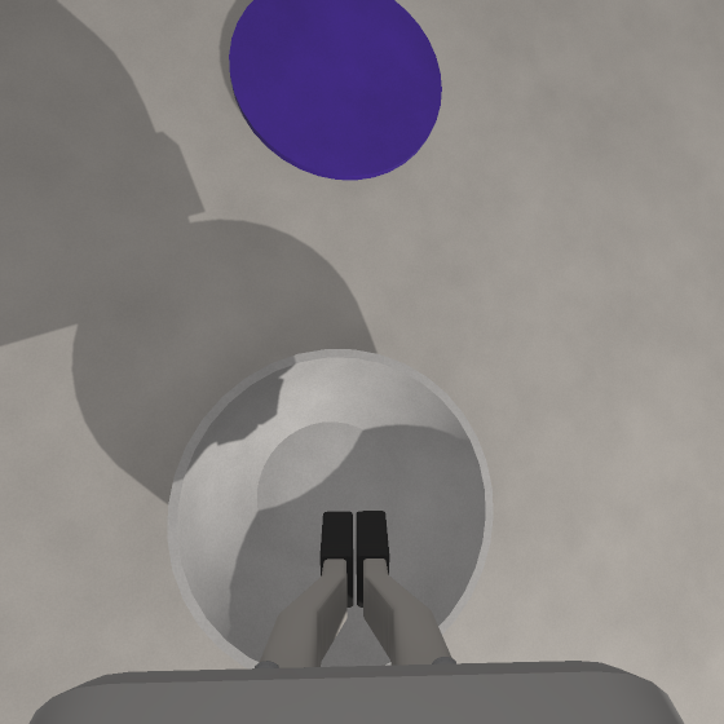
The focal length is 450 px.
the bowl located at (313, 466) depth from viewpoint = 18 centimetres
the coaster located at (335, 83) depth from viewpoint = 20 centimetres
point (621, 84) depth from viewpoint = 24 centimetres
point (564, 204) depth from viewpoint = 22 centimetres
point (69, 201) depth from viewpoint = 18 centimetres
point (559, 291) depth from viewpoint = 22 centimetres
